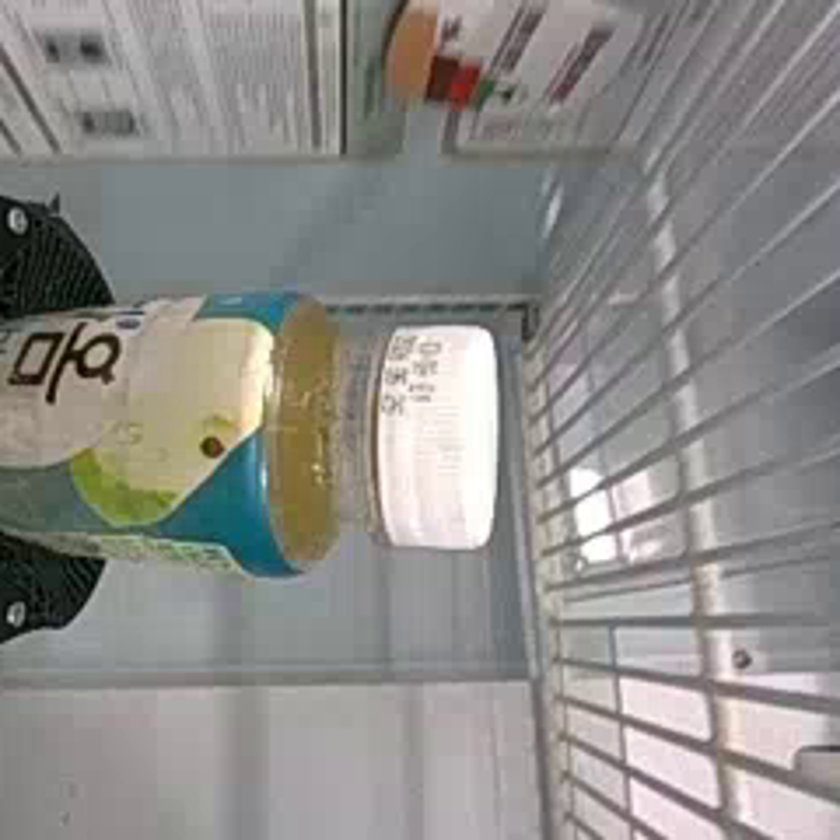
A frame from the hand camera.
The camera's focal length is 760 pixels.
**The bottle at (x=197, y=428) is the target. Which way does the cap at (x=439, y=369) have to move in the image to reach it, right or left? Answer in JSON.**
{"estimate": "left"}

**Looking at this image, is the cap at (x=439, y=369) too wide for a gripper whose fingers open to 0.04 m? Answer in JSON.**
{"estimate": false}

